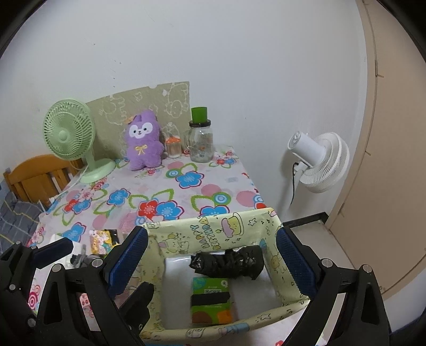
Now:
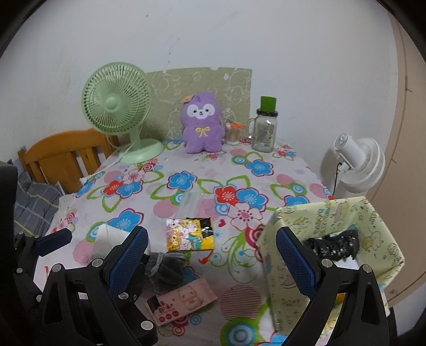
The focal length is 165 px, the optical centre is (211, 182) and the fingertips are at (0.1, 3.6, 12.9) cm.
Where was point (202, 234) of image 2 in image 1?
[111, 242]
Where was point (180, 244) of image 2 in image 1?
[99, 249]
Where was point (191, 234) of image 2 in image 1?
[105, 242]
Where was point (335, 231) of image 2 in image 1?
[238, 245]
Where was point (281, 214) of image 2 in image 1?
[147, 229]
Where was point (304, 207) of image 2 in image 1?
[170, 224]
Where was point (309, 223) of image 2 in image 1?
[188, 238]
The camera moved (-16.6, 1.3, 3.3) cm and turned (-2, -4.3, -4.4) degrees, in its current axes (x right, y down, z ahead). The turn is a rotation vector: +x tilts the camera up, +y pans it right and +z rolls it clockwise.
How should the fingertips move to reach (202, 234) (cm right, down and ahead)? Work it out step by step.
Match in image 1: (111, 242)
Lens distortion: too large to triangulate
Depth by eye: about 24.2 cm
Right of the camera: about -1.5 cm
Down from the camera: about 8.0 cm
Offset = (right, down, depth) - fingertips = (-1.5, 8.0, 24.2) - (0.1, 3.6, 12.9) = (-1.6, 4.4, 11.3) cm
Is that point where the fingertips would close? no
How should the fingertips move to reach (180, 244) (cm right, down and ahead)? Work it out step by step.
Match in image 1: (99, 249)
Lens distortion: too large to triangulate
Depth by eye: about 23.7 cm
Right of the camera: about -4.8 cm
Down from the camera: about 9.5 cm
Offset = (right, down, depth) - fingertips = (-4.8, 9.5, 23.7) - (0.1, 3.6, 12.9) = (-4.9, 5.9, 10.8) cm
Is that point where the fingertips would close? no
